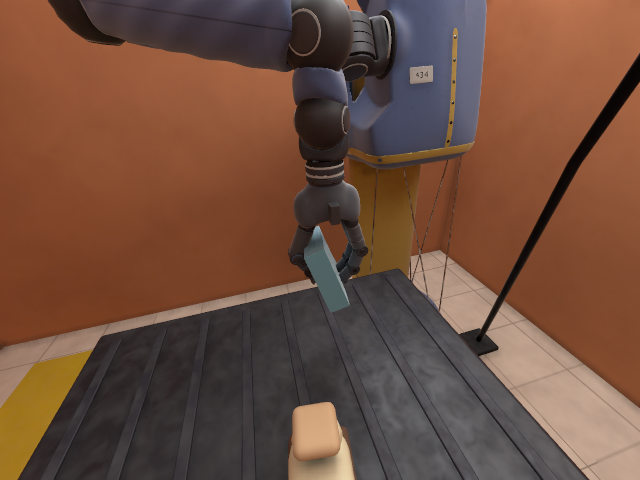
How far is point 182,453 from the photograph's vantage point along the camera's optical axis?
16.94 inches

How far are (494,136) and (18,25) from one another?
225.8cm

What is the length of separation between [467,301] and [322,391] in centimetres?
151.0

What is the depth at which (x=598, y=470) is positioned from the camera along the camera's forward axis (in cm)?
93.9

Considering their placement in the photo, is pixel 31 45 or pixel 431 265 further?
pixel 431 265

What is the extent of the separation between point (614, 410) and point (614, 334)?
1.013 feet

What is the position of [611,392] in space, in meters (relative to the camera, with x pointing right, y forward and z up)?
(1.283, 1.157, -0.671)

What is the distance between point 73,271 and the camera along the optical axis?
5.049 feet

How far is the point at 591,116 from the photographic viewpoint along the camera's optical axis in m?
1.07

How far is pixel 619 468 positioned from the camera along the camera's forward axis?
3.081ft

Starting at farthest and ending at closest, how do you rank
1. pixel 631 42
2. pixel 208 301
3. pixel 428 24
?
1. pixel 208 301
2. pixel 631 42
3. pixel 428 24

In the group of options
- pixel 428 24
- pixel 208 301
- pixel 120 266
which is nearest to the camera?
pixel 428 24

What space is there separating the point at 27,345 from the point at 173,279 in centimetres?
96.3

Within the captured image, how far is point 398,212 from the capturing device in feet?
3.97

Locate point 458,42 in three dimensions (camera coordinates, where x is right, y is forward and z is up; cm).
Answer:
(39.1, 74.1, 55.7)

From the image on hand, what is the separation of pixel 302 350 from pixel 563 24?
1.64 meters

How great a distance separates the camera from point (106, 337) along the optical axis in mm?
666

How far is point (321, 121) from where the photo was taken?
33.6 centimetres

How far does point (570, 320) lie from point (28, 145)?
2.72 metres

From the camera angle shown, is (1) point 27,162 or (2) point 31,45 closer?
(2) point 31,45

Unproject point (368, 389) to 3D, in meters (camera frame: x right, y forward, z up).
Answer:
(0.093, 0.503, -0.286)

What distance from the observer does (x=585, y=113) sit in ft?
3.56

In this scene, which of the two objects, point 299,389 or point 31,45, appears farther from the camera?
point 31,45
